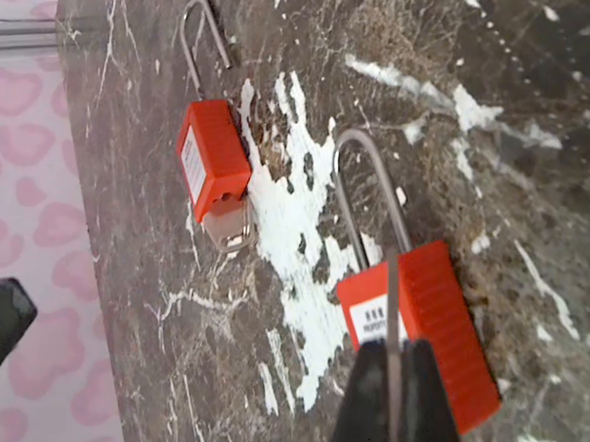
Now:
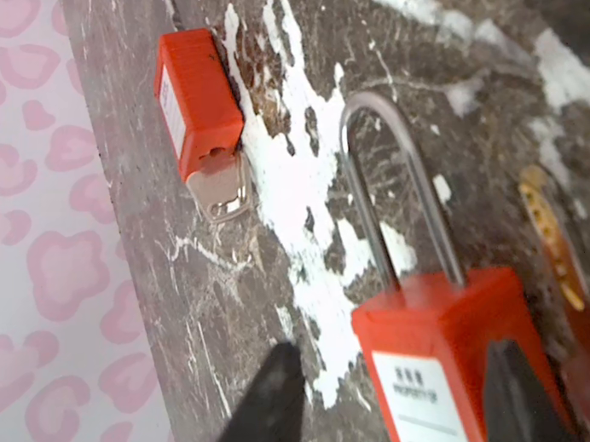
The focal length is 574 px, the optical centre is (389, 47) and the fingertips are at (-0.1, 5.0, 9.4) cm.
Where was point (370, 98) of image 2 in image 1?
[356, 133]
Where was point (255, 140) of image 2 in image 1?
[259, 187]
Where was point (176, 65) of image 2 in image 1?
[201, 125]
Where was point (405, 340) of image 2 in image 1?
[373, 287]
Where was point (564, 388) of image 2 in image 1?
[473, 318]
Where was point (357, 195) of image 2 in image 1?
[342, 212]
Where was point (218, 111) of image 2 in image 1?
[232, 163]
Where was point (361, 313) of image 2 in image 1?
[345, 283]
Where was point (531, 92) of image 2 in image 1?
[452, 123]
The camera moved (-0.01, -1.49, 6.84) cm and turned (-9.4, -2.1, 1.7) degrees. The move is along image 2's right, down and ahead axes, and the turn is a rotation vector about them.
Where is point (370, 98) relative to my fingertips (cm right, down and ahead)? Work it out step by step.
In image 1: (356, 133)
Lens distortion: small, but non-square pixels can throw off triangulation
Depth ≈ 12.0 cm
Right of the camera = (x − centre x) × depth ÷ focal length = (370 − 389) × 12.0 ÷ 574 = -0.4 cm
Down from the camera = (y − centre y) × depth ÷ focal length = (98 − 47) × 12.0 ÷ 574 = 1.1 cm
From the fingertips = (right, down, depth) − fingertips = (-0.4, 1.1, 12.0) − (-0.1, 5.0, 9.4) = (-0.3, -3.9, 2.6) cm
Is that point where the fingertips would close? no
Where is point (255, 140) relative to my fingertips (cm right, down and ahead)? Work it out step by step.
In image 1: (259, 187)
Lens distortion: small, but non-square pixels can throw off triangulation
Depth ≈ 21.8 cm
Right of the camera ≈ -5.1 cm
Down from the camera ≈ 3.3 cm
From the fingertips = (right, down, depth) − fingertips = (-5.1, 3.3, 21.8) − (-0.1, 5.0, 9.4) = (-5.0, -1.7, 12.4) cm
Is that point where the fingertips would close? no
